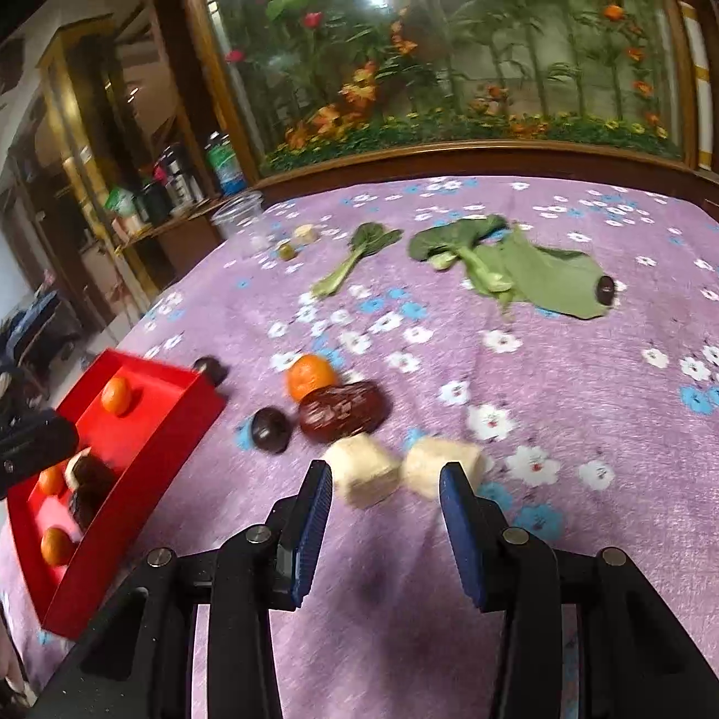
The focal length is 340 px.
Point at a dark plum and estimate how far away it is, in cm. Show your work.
Position in the image: (270, 429)
Edge pixels: (260, 451), (278, 408)
Apparent size = √((278 − 260)² + (451 − 408)²) = 47 px
Real size ≈ 2.8 cm
Depth = focal length × real size / apparent size = 340 × 2.8 / 47 = 20.3 cm
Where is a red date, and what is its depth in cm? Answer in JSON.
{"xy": [343, 411], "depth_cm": 17.8}
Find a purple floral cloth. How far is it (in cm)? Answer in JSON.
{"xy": [610, 443], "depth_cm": 15.2}
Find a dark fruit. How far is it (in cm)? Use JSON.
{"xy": [605, 289], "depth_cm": 22.0}
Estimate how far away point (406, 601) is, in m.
0.124
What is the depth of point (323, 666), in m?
0.107
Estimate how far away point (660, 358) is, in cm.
17.8
